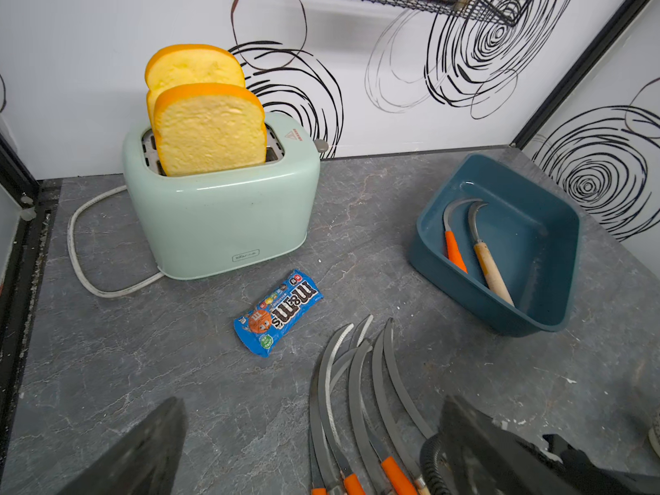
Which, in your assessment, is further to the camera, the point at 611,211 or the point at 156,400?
the point at 611,211

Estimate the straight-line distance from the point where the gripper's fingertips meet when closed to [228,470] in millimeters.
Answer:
267

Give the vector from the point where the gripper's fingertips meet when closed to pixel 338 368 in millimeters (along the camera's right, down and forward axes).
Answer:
(16, 98, 270)

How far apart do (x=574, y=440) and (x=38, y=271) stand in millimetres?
762

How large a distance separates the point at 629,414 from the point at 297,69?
730 mm

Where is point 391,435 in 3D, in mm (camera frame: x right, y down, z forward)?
(71, 209, 333)

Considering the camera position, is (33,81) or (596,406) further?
(596,406)

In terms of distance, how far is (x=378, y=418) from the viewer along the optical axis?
345mm

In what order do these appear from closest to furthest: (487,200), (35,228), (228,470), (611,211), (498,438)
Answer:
(498,438)
(228,470)
(35,228)
(487,200)
(611,211)

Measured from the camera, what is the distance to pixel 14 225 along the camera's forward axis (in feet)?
1.334

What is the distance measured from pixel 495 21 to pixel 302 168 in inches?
12.97

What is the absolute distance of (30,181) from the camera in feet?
1.380

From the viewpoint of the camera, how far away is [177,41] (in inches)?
15.69

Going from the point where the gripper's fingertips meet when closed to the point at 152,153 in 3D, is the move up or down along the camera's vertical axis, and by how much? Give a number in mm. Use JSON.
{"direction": "up", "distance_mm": 146}

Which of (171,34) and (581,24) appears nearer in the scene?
(171,34)

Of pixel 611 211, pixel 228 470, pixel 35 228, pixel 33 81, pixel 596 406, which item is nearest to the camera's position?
pixel 228 470

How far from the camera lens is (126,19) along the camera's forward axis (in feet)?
1.178

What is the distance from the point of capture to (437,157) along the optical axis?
2.382 feet

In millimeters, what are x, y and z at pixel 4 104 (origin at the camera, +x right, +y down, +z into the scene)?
(-466, -192, 366)

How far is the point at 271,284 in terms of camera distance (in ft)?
1.350

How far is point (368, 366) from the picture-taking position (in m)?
0.379

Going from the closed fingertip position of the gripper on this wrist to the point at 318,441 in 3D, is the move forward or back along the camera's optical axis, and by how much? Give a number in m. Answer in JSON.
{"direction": "forward", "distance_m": 0.215}

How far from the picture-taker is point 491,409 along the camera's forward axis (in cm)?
38.8

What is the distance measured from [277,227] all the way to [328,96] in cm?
32.5

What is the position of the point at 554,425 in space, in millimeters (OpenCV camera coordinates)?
(305, 227, 397)

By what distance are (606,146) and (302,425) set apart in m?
0.922

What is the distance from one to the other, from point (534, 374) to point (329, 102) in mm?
565
